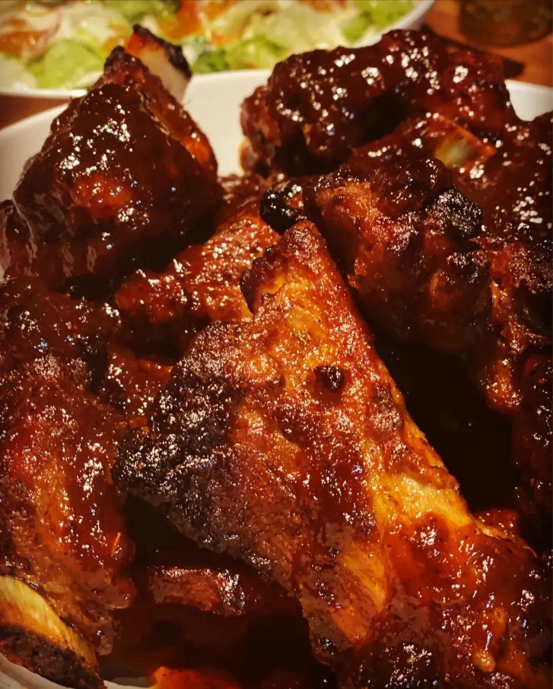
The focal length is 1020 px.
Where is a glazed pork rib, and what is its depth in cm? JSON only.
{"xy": [368, 99], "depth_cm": 32.1}
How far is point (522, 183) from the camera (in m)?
0.30
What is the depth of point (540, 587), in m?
0.23
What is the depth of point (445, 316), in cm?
24.8
